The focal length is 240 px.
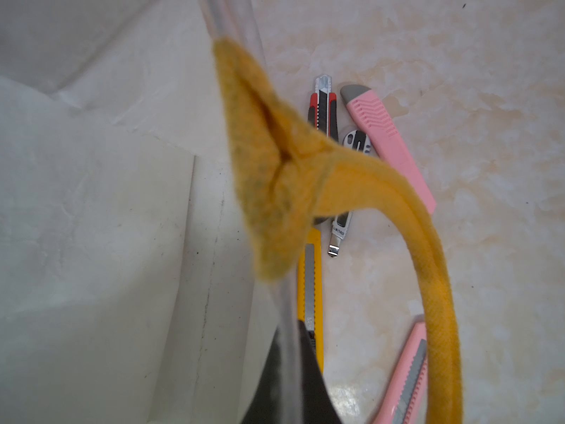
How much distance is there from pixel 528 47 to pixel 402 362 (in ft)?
1.187

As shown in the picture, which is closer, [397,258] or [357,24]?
[397,258]

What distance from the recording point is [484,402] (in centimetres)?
22.9

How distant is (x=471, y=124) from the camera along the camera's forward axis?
258 mm

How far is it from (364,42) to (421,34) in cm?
6.9

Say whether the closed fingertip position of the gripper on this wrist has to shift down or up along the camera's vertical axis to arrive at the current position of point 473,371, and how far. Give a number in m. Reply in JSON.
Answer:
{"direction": "down", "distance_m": 0.100}

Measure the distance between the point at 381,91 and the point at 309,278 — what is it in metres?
0.218

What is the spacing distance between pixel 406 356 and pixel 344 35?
346mm

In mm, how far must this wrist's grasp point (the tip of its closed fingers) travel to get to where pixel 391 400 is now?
212

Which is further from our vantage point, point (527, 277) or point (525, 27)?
point (525, 27)

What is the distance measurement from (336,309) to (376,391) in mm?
81

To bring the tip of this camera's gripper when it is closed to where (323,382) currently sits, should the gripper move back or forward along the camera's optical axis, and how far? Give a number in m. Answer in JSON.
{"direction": "back", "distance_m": 0.030}

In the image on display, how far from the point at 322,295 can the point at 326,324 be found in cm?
2.9

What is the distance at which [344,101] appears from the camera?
0.885ft

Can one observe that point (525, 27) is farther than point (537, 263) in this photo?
Yes

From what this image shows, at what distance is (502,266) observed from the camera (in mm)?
240

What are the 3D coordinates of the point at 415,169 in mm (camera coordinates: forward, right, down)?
(250, 144, -43)

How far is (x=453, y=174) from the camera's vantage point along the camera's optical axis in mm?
254

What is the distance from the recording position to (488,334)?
235 millimetres

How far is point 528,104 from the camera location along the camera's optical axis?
0.254 meters

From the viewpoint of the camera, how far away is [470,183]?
0.825 feet

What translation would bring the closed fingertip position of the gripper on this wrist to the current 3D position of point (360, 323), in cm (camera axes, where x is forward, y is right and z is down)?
(15.2, 7.8, 6.1)

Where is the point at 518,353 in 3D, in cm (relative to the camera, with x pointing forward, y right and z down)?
(23.1, 23.4, 13.0)

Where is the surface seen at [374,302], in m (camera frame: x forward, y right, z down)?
(0.249, 0.097, 0.089)

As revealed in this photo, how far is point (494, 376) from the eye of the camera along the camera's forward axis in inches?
9.08
